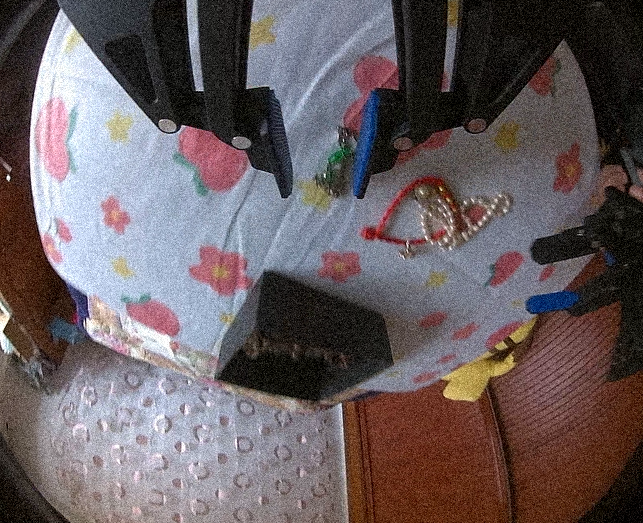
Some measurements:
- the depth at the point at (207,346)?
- Depth: 275mm.
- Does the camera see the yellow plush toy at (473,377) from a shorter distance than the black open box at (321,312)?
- No.
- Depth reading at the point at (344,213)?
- Roughly 163mm.
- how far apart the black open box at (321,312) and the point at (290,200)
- Just about 90mm.
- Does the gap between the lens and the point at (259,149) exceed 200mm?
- No.
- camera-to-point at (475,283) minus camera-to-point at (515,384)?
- About -346mm.
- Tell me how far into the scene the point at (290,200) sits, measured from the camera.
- It's about 155mm away.
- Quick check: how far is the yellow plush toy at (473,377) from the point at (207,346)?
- I'd say 674mm.
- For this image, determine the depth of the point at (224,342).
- The camera is 224mm from the point at (224,342).
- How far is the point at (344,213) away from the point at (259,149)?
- Around 89mm, point to point.
